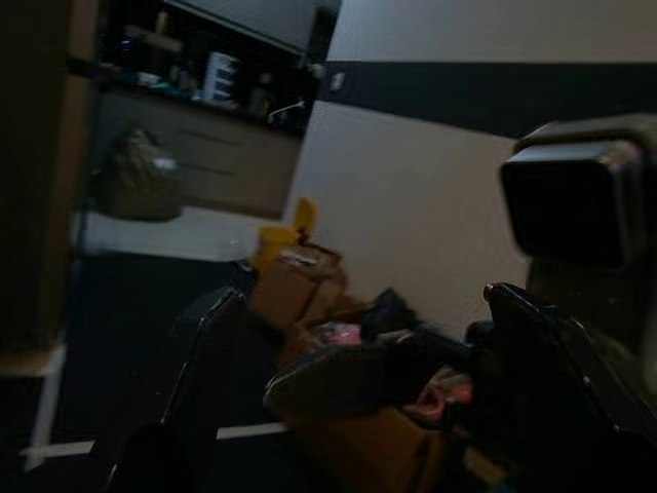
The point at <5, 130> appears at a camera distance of 0.987 m.
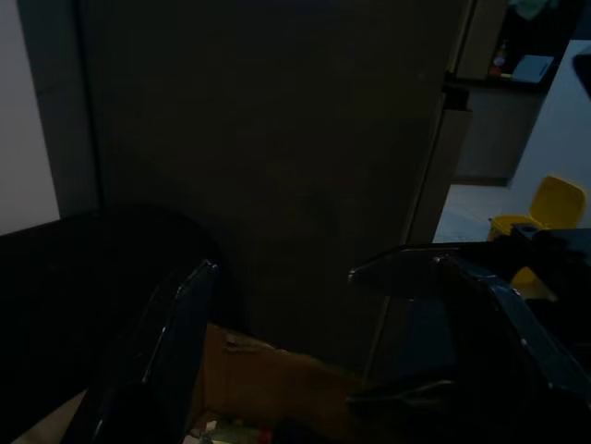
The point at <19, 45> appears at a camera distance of 0.316 m.
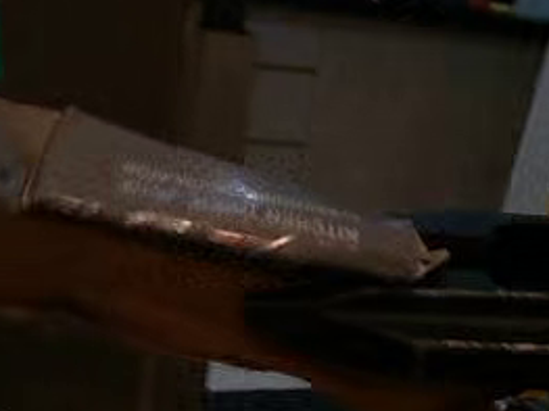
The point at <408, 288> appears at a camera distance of 0.155 m.
